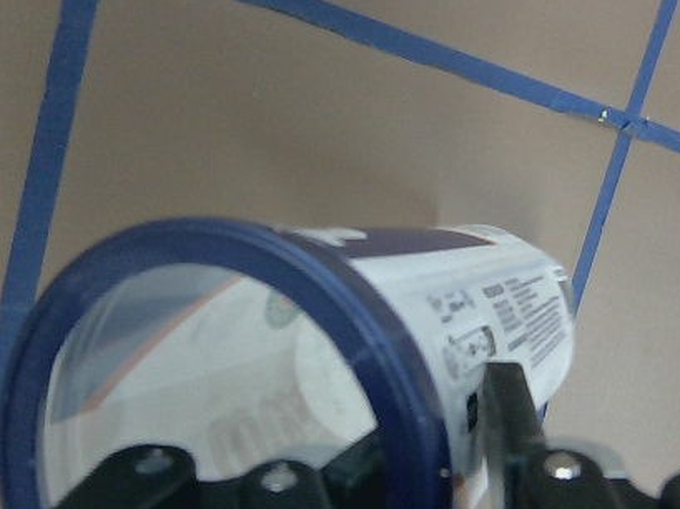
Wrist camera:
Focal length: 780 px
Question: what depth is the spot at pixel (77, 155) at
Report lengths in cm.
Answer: Approximately 25.1 centimeters

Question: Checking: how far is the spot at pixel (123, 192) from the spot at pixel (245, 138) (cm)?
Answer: Approximately 4.4 centimeters

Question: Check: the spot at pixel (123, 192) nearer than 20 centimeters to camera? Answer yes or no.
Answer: No

